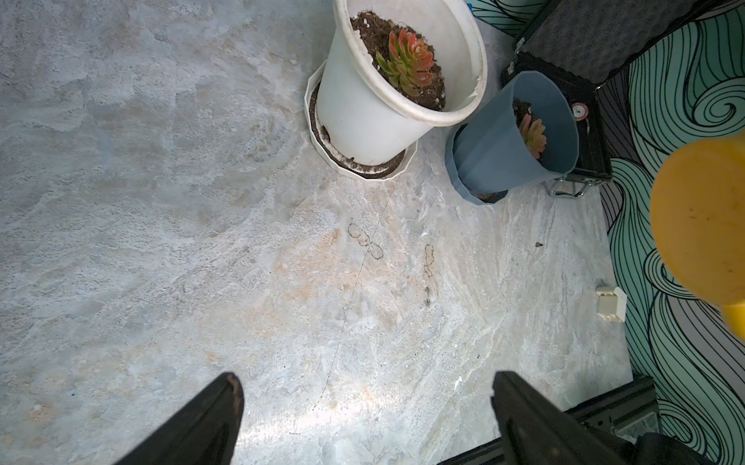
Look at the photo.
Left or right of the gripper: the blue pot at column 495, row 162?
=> Going by the photo, right.
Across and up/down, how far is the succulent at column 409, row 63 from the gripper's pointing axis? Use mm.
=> You'd move 43 mm right and 115 mm up.
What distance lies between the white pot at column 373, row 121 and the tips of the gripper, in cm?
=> Looks like 22.6 cm.
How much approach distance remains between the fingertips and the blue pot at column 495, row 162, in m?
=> Still 0.299 m.
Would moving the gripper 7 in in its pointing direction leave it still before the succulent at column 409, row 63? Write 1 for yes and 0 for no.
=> 1
